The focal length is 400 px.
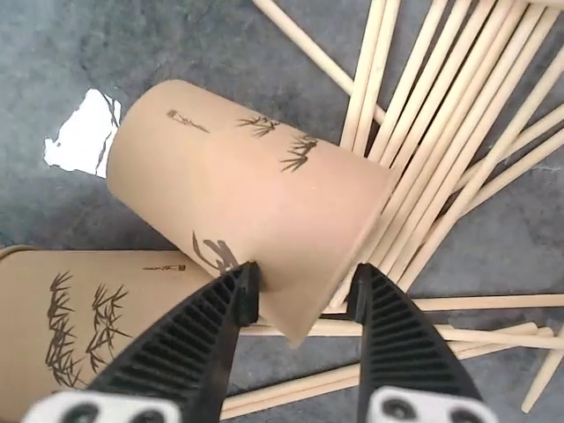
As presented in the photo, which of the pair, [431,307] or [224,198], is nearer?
[224,198]

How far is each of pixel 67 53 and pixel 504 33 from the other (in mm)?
189

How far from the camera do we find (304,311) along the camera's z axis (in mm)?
128

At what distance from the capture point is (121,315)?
0.459 ft

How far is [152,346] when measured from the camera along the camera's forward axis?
9.1cm

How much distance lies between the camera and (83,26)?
17.3 cm

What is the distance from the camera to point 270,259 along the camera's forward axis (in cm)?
12.8

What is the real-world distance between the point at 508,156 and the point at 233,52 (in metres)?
0.133

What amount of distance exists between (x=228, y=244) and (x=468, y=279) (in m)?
0.128

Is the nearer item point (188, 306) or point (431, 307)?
point (188, 306)

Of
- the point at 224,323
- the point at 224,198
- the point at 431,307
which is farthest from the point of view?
the point at 431,307

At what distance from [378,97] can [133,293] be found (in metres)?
0.130

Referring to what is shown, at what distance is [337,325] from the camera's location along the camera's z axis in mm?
198

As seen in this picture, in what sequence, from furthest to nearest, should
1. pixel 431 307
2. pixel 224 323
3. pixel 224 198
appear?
pixel 431 307 > pixel 224 198 > pixel 224 323

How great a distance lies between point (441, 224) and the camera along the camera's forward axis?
186 millimetres

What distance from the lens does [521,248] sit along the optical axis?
0.636ft

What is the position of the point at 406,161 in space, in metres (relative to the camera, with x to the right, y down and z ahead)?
(0.053, -0.023, 0.182)

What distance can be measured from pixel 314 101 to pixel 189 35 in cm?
6.1

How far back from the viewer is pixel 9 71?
0.582 feet

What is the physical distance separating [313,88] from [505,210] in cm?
10.7

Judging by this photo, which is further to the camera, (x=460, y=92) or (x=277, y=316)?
(x=460, y=92)

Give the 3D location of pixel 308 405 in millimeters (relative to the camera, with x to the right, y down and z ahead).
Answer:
(10, 105, 217)

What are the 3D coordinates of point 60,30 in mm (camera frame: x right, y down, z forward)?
(-100, -79, 173)
